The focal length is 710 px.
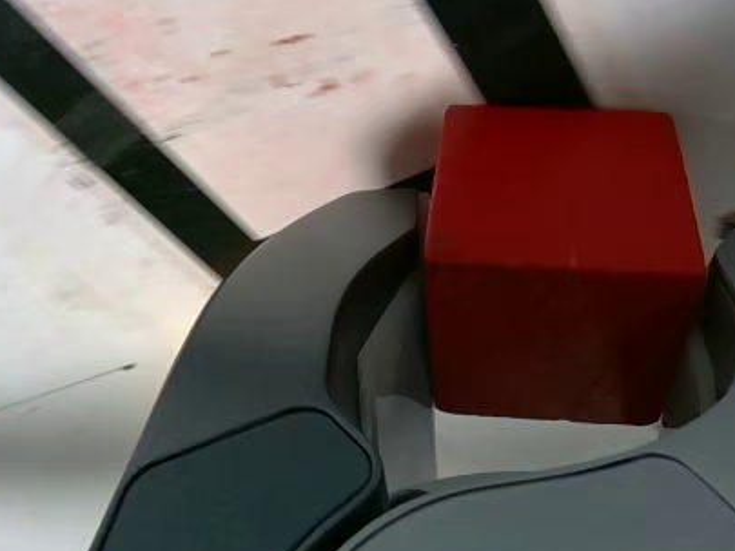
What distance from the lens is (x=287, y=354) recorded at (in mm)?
84

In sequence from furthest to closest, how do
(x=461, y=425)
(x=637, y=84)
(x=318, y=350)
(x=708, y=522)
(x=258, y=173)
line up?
(x=461, y=425)
(x=258, y=173)
(x=637, y=84)
(x=318, y=350)
(x=708, y=522)

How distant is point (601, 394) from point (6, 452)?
233 millimetres

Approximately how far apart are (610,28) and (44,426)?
0.717ft

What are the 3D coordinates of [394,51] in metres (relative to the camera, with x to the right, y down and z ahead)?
(0.005, -0.038, 0.121)

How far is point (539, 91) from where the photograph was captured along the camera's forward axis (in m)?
0.123

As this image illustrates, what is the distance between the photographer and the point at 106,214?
162mm

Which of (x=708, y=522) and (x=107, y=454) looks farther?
(x=107, y=454)

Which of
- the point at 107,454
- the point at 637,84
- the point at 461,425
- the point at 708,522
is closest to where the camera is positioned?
the point at 708,522

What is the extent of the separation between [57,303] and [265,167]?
8.1 centimetres

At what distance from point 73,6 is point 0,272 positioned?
85 mm

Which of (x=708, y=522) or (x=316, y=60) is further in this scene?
(x=316, y=60)

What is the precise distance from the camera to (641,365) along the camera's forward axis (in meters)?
0.102

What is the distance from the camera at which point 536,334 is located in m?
0.102

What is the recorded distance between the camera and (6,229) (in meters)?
0.170

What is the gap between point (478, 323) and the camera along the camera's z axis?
4.04 inches

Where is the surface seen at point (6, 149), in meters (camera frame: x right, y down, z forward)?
(-0.075, -0.026, 0.151)

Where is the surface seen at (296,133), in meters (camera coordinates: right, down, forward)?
(-0.013, -0.027, 0.137)

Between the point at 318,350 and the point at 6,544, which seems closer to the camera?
the point at 318,350

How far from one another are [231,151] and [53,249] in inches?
2.34

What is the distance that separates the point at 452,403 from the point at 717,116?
2.69 inches

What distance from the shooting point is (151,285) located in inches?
7.03

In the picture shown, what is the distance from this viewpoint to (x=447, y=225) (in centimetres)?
10.1
